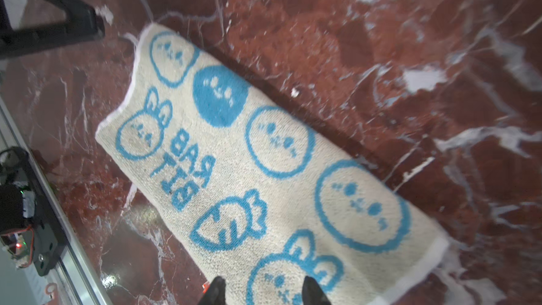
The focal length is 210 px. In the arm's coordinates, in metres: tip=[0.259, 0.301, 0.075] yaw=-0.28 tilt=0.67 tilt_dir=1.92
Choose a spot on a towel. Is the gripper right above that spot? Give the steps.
Towel: pixel (261, 180)
Spot straight below the gripper: (289, 252)
Error right in the picture ~ -0.020 m
Error up in the picture ~ 0.045 m
Picture right, in the arm's axes = (cos(yaw), sin(yaw)) = (cos(-0.28), sin(-0.28)) = (0.961, -0.276)
Picture up, in the arm's axes = (-sin(yaw), cos(yaw)) = (0.276, 0.961)
Move = error right * picture right + error up * picture up = -0.020 * (0.961, -0.276) + 0.045 * (0.276, 0.961) = (-0.007, 0.049) m
New position = tip + move = (0.259, 0.301) + (-0.007, 0.049) = (0.252, 0.350) m
Distance to move = sqrt((-0.007)**2 + 0.049**2) = 0.049 m
Lined up (within 0.02 m)? 0.049 >= 0.02, so no
